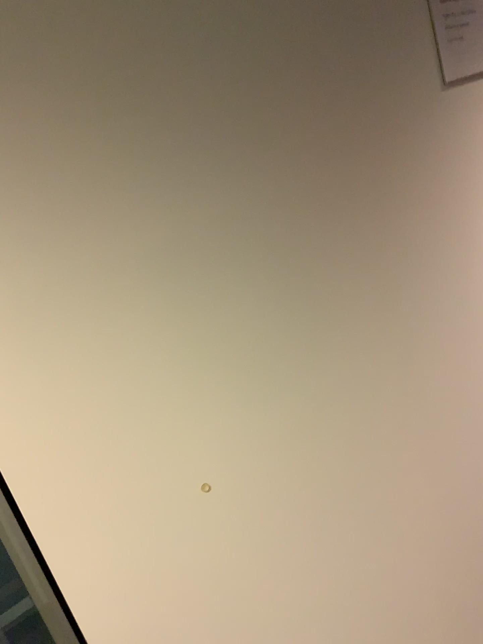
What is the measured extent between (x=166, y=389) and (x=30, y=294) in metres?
0.22

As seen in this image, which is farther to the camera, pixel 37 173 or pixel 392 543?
pixel 392 543

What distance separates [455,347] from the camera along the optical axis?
1135mm

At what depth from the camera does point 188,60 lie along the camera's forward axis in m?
0.73

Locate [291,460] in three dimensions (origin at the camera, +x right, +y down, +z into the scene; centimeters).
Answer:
(8, 24, 88)

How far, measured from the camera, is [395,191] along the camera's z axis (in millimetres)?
995

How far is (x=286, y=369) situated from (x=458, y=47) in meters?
0.75

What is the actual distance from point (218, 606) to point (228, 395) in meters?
0.32

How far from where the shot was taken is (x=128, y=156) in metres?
0.69

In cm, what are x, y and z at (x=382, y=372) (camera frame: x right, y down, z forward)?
(26, 11, 100)

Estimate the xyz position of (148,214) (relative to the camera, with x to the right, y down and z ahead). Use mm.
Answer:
(-122, -134, 710)

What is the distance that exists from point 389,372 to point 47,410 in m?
0.63

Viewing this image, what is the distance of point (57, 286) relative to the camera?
2.13 ft

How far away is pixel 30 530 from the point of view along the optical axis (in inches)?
25.4

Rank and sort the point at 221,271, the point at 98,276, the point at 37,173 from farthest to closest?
the point at 221,271, the point at 98,276, the point at 37,173

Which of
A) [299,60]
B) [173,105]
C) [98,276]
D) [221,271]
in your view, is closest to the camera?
[98,276]

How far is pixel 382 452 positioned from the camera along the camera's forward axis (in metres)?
1.01

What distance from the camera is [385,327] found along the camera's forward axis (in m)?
1.00

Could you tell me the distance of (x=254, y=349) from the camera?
823 mm

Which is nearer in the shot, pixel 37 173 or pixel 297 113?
pixel 37 173

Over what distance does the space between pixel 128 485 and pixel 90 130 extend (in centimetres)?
46

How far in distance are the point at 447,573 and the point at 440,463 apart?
25 cm

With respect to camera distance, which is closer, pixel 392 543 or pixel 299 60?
pixel 299 60
